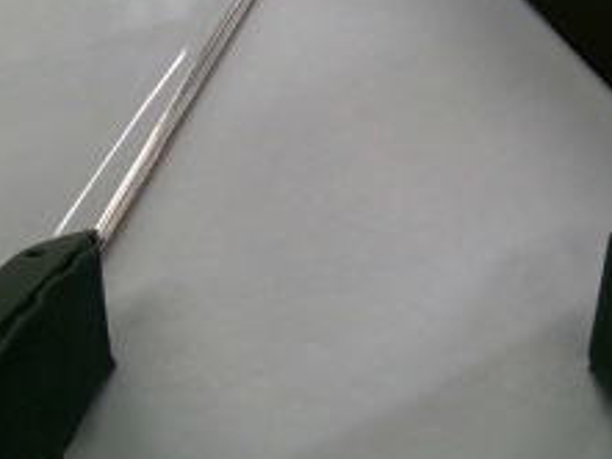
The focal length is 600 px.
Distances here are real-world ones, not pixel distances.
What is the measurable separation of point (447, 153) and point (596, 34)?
4.4cm

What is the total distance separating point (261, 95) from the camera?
0.470 ft

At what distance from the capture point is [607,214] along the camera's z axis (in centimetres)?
12.8

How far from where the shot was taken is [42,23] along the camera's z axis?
0.154m

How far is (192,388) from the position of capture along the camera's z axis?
0.365 ft

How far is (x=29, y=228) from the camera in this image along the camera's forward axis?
0.417ft

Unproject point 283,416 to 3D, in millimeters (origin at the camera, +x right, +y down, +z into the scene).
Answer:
(-4, 34, 109)

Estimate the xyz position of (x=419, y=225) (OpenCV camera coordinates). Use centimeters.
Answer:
(2.4, -0.1, 12.7)

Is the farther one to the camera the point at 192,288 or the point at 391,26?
the point at 391,26

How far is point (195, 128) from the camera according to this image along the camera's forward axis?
0.456 feet

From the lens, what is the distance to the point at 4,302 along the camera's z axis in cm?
7.1

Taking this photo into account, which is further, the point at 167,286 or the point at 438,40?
the point at 438,40

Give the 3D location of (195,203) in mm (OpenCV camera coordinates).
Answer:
(-24, -6, 130)

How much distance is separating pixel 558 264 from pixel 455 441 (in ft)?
0.139

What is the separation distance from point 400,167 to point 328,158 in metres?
0.016

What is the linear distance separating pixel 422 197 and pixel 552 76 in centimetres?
4.8

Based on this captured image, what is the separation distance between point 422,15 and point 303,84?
0.038m

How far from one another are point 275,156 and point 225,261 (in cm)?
2.8

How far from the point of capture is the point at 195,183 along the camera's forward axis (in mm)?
132

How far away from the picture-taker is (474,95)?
14.3 centimetres

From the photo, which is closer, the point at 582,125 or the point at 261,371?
the point at 261,371
